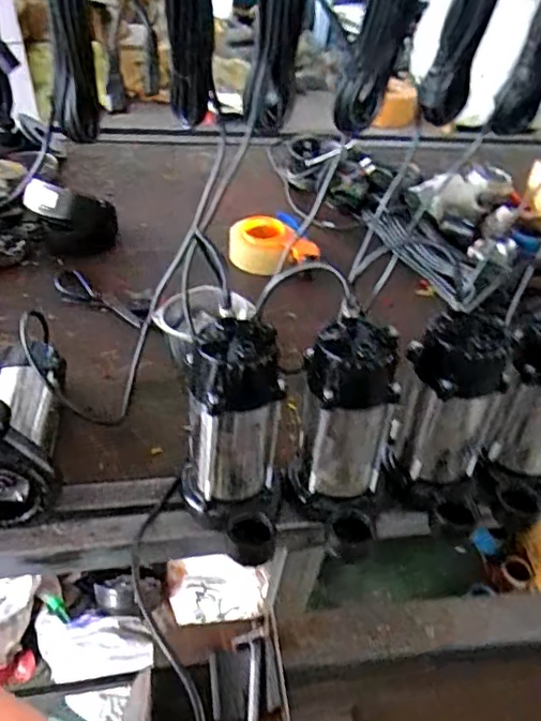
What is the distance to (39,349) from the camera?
0.802 metres

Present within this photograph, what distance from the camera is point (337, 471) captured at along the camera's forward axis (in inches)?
27.53

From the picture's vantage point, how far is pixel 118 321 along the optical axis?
970mm

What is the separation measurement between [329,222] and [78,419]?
756 mm

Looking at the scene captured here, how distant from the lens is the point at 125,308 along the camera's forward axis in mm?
993

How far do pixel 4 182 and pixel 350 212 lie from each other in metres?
0.701

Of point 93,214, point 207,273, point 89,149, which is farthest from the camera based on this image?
point 89,149

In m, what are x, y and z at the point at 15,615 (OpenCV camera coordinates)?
(-0.504, 0.502, 1.199)

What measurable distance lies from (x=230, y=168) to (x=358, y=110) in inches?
7.89

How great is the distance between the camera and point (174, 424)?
2.682ft

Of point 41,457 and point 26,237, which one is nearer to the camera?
point 41,457

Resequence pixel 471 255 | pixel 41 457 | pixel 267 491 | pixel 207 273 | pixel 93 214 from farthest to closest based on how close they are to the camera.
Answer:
pixel 471 255
pixel 93 214
pixel 207 273
pixel 267 491
pixel 41 457

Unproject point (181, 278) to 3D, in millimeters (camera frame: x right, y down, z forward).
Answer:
(-136, -126, 915)

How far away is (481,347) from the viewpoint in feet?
2.109

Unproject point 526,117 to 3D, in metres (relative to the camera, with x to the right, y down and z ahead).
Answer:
(0.373, -0.356, 0.881)

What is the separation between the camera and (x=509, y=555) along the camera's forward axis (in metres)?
1.535

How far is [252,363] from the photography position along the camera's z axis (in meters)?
0.605

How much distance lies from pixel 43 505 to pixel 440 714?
699 mm

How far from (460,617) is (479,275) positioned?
689 millimetres

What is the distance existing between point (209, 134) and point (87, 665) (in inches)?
46.55

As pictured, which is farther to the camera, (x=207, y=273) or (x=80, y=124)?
(x=207, y=273)

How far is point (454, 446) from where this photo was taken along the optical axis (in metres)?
0.723

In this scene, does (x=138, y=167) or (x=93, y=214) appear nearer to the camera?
(x=93, y=214)
